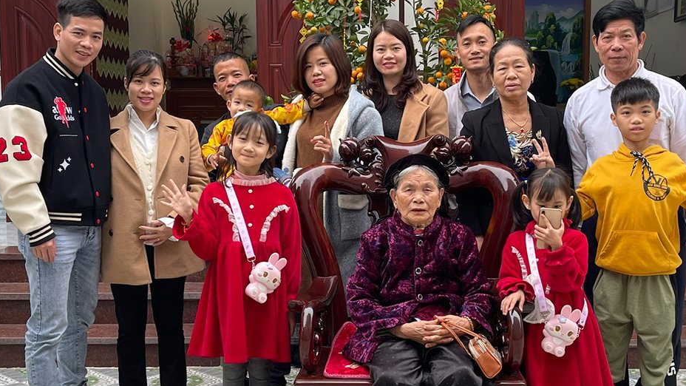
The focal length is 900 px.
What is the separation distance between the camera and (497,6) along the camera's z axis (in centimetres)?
603

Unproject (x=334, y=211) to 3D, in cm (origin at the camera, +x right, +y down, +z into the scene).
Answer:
(-3, 7, 340)

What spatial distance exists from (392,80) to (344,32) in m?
1.12

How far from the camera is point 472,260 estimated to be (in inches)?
115

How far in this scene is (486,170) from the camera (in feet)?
10.3

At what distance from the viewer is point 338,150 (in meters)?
3.29

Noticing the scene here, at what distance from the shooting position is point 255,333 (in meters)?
3.01

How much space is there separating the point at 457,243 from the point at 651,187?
675 mm

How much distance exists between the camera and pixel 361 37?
15.7ft

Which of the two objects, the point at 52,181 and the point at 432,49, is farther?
the point at 432,49

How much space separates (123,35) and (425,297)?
702 centimetres

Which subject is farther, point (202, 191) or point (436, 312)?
point (202, 191)

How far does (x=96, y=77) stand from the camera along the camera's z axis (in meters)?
7.63

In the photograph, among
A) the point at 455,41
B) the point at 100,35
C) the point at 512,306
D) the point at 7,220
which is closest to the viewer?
the point at 512,306

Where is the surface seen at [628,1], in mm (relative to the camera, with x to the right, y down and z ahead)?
(1025, -687, 3257)

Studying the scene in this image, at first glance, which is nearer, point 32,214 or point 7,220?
point 32,214

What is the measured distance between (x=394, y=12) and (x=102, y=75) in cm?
353

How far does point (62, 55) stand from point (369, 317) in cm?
149

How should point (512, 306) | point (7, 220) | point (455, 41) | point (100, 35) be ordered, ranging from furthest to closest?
1. point (7, 220)
2. point (455, 41)
3. point (100, 35)
4. point (512, 306)

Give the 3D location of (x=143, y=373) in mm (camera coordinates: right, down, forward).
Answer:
(-794, 718, 3565)

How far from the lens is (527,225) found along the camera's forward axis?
3.01 metres

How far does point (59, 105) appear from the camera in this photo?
325 cm

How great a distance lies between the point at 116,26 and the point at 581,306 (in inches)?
273
